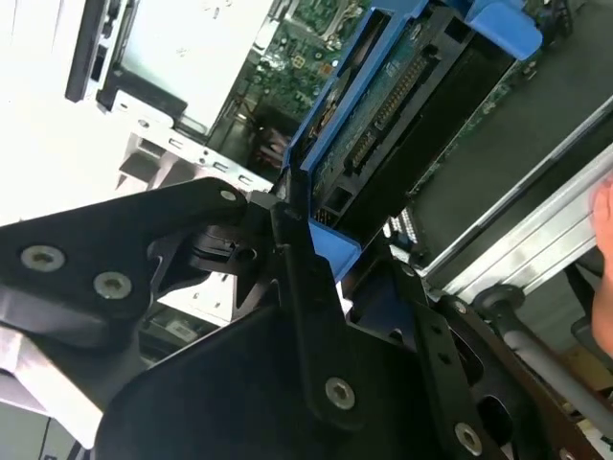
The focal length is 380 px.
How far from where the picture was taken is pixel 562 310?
1707 mm

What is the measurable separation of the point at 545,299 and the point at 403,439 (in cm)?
194.2

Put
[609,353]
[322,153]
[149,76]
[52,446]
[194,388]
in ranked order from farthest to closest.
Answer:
[52,446], [609,353], [149,76], [322,153], [194,388]

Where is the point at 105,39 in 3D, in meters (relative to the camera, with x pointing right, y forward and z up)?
(-0.134, 0.253, 0.127)

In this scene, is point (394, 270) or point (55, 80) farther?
point (55, 80)

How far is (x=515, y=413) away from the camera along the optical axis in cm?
8.9

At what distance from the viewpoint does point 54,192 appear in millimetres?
530

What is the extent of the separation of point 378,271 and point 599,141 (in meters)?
0.258

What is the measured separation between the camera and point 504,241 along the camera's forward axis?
0.557 meters

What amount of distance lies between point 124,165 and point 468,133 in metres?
0.412

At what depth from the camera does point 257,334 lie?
76mm

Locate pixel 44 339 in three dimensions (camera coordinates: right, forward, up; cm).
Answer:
(-4.4, 6.3, -1.9)

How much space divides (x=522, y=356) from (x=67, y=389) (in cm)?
63.4

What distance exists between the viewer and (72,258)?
0.068 m

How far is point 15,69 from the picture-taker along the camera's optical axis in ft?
1.414

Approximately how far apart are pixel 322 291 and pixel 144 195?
0.158ft

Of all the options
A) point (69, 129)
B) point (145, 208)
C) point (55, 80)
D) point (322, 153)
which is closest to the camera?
point (145, 208)

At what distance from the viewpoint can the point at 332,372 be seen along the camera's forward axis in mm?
66

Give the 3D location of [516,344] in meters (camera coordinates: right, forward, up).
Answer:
(0.314, 0.558, -0.172)

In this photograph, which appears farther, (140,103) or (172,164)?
(172,164)

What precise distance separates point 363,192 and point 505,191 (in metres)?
0.245

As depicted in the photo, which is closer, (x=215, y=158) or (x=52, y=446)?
(x=215, y=158)

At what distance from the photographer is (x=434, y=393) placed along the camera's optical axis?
0.075m
